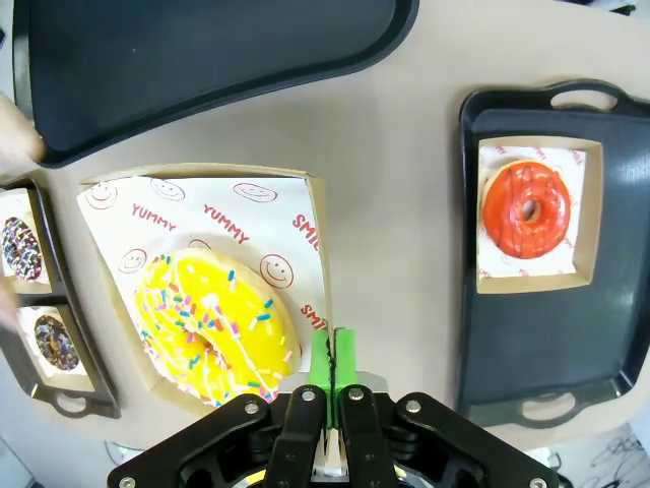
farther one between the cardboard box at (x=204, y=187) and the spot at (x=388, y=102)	The spot at (x=388, y=102).
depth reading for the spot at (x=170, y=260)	14.2 centimeters.
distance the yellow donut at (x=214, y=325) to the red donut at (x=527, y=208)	27.9 centimeters.
